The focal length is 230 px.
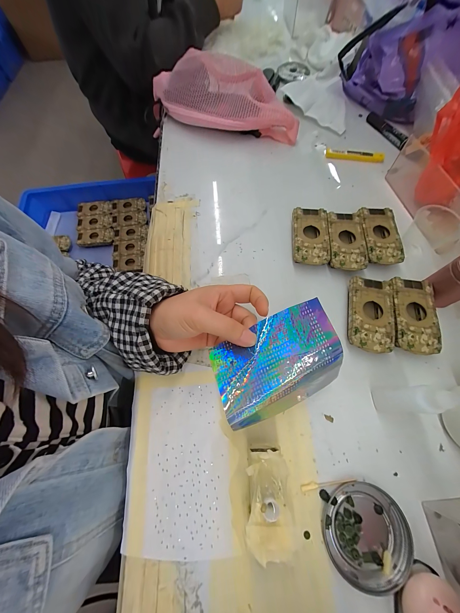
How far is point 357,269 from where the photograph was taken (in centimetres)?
31.5

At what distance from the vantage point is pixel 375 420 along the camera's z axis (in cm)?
25.8

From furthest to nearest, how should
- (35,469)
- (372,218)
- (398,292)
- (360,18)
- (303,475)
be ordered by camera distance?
(360,18), (372,218), (398,292), (303,475), (35,469)

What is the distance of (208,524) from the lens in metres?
0.223

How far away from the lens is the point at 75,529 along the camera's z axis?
18.0 cm

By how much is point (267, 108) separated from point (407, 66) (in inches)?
10.12

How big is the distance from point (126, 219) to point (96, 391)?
0.581 metres

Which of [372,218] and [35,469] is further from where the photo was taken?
[372,218]

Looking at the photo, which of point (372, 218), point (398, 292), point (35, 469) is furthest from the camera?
point (372, 218)

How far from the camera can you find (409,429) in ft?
0.836

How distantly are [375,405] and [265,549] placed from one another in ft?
0.590

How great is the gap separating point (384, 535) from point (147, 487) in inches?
9.30

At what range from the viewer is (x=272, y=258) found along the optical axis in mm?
344

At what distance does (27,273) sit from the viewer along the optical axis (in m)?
0.182

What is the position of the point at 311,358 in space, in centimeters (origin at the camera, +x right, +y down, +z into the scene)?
(7.6, 4.9, 21.4)

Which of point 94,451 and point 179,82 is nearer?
point 94,451

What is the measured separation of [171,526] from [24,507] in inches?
5.14

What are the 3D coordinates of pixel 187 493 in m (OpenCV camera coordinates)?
(-0.044, 0.192, 0.233)

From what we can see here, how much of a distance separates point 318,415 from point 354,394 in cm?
5.0

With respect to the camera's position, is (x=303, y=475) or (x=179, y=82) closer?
(x=303, y=475)

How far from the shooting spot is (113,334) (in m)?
0.230

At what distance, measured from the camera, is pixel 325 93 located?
477 millimetres

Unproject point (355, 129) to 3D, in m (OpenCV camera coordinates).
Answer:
(0.257, -0.361, 0.465)
